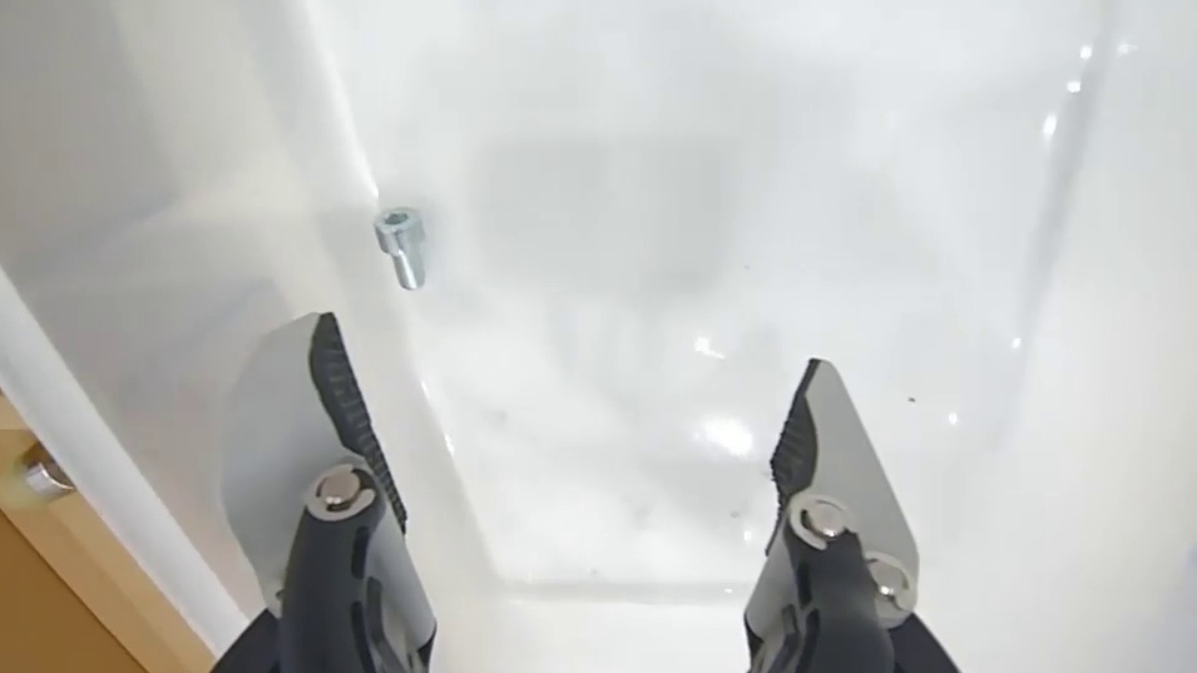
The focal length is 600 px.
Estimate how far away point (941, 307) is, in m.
0.16
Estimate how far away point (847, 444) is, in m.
0.11
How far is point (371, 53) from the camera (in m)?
0.14
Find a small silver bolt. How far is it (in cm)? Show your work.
Pixel: (402, 246)
Edge pixels: (394, 208), (412, 290)
Span in the image = √((412 − 394)² + (290 − 208)²) = 84 px
Real span ≈ 2.3 cm
Depth = focal length × real span / span in the image = 600 × 2.3 / 84 = 16.4 cm
